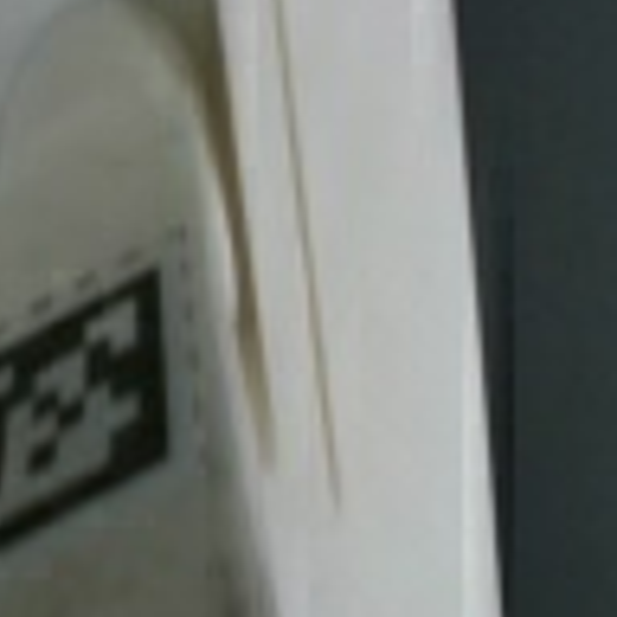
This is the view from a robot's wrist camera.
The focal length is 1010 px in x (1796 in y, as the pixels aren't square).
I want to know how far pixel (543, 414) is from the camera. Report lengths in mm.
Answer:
Roughly 180 millimeters
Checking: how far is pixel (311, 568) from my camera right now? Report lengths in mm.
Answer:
Roughly 145 millimeters
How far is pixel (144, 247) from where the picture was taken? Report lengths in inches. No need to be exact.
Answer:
Roughly 4 inches
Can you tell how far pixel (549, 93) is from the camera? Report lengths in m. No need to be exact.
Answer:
Roughly 0.17 meters
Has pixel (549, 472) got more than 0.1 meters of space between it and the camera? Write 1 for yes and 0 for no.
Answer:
1
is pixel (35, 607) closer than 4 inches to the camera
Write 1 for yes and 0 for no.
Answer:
1
